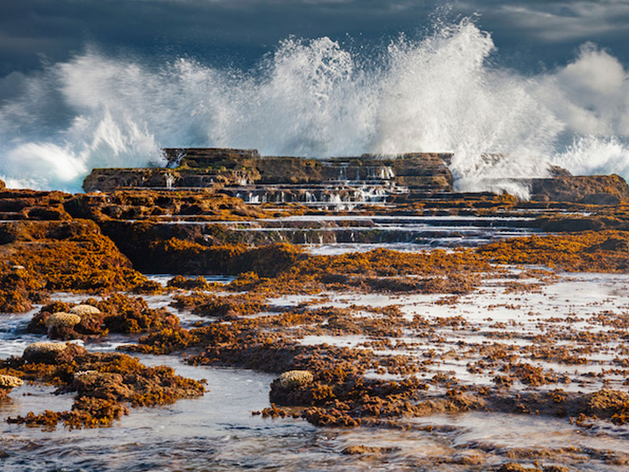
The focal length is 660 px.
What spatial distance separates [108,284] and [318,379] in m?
12.3

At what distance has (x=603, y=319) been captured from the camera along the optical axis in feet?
45.4

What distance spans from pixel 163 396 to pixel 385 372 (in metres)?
3.40

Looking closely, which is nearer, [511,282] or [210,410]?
[210,410]

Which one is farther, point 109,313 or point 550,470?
point 109,313

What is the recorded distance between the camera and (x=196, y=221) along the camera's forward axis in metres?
30.7

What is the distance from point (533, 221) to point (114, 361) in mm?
28388

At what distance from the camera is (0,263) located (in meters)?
22.8

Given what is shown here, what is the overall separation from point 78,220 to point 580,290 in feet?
68.1

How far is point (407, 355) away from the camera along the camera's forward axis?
11365mm

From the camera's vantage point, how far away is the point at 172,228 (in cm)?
2783

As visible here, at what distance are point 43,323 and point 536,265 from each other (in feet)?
55.1

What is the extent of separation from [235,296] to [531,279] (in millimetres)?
9141

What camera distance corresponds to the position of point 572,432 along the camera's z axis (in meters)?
8.01

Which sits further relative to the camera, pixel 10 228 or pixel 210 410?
pixel 10 228

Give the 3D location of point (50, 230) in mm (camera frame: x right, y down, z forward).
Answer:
(-11036, -216, 27695)

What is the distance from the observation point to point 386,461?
7308 mm

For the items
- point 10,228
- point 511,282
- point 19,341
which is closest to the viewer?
point 19,341

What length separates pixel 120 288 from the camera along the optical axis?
68.2ft

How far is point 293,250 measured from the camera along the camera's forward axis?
24.7 m

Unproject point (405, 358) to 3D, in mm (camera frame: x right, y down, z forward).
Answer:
(1505, 2031, 10975)

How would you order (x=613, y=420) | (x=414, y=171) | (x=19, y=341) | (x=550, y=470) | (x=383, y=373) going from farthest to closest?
(x=414, y=171)
(x=19, y=341)
(x=383, y=373)
(x=613, y=420)
(x=550, y=470)

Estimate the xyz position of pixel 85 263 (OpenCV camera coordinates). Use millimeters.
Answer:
(-8177, 971, 23661)
